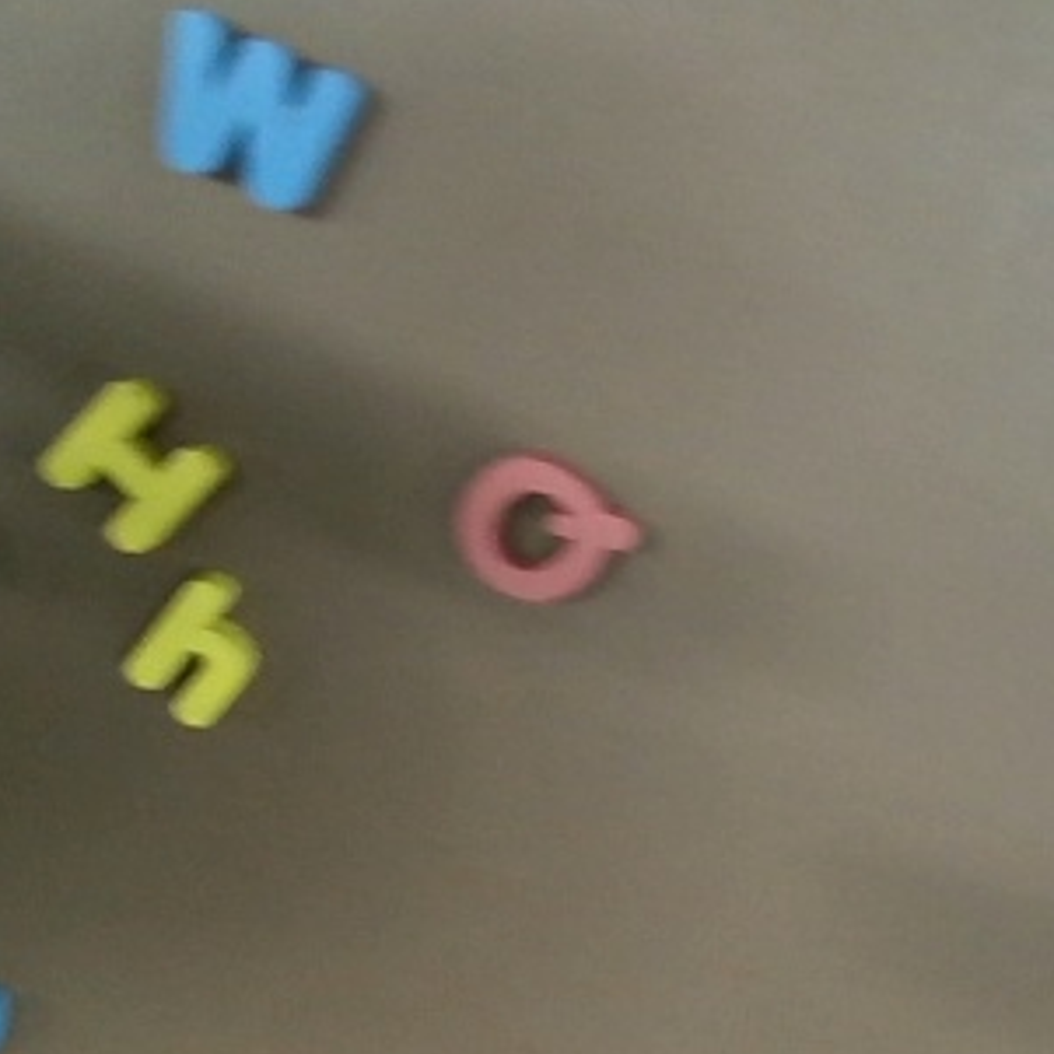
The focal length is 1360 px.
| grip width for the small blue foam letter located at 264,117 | 3.9 cm. |
